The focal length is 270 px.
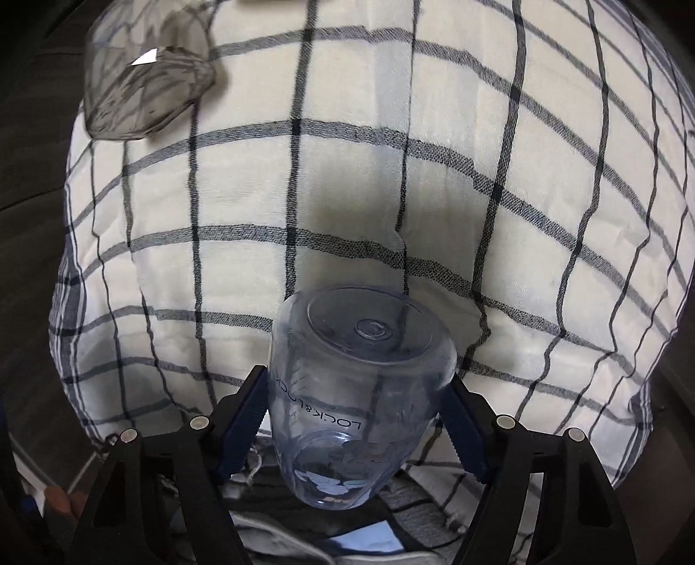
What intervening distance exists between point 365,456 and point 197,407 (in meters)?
0.165

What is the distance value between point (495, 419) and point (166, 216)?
17.7 cm

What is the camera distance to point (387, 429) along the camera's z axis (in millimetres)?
80

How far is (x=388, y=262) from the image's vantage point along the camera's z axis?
11.1 cm

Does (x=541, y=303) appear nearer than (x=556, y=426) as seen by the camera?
Yes

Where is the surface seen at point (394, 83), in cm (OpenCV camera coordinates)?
(1.7, -8.6, 8.0)

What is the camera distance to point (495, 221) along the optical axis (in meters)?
0.096

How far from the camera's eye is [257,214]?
11.1 centimetres

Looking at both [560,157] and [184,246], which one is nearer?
[560,157]

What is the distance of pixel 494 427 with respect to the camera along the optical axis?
68 millimetres

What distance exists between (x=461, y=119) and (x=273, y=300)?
0.118 meters

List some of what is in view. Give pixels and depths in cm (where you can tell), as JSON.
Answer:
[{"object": "clear bluish plastic cup", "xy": [356, 373]}, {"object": "checked cloth", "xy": [347, 195], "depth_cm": 10.2}]

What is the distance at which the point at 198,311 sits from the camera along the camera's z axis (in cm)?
13.8

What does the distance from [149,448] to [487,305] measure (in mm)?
143

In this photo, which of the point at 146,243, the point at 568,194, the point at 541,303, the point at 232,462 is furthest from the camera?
the point at 146,243

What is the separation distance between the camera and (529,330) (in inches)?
4.37

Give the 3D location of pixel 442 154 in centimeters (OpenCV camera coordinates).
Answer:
(3.6, -5.6, 9.0)

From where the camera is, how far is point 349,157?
0.096 metres
